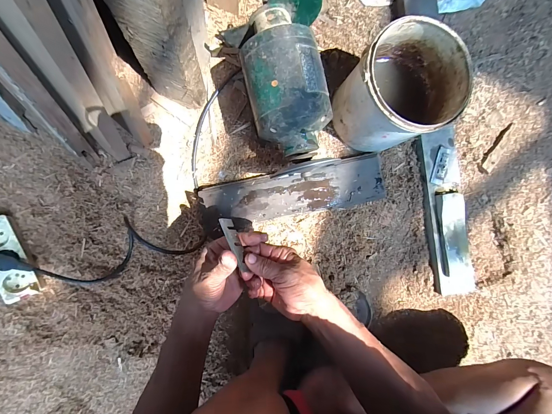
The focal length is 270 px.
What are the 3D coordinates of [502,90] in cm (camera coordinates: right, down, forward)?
(53.6, -27.4, 62.9)

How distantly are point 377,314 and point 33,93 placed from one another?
0.721 metres

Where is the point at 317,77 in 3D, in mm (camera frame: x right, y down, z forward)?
(63, -196, 405)

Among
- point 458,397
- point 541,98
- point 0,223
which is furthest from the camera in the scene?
point 541,98

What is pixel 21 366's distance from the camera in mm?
502

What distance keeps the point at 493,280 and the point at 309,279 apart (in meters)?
0.518

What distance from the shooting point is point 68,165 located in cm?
55.4

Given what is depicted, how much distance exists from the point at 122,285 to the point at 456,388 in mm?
638

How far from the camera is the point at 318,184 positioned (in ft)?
1.808

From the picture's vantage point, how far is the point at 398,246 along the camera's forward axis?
603 mm

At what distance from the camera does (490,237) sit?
61.4 cm

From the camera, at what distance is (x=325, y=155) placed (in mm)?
580

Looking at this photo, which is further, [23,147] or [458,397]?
[23,147]

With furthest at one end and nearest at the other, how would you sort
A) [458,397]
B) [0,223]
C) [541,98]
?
[541,98]
[0,223]
[458,397]

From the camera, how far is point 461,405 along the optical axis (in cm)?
42.0

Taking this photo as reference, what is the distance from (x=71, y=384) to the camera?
536mm

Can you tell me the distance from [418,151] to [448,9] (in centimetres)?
32.3

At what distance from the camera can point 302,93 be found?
0.394 m

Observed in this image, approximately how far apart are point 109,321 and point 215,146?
41.7 centimetres

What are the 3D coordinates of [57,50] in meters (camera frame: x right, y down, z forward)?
(-0.227, -0.163, 0.281)

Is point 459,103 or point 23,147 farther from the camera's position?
point 23,147

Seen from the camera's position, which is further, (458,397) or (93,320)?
(93,320)

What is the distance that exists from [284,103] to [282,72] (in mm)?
44
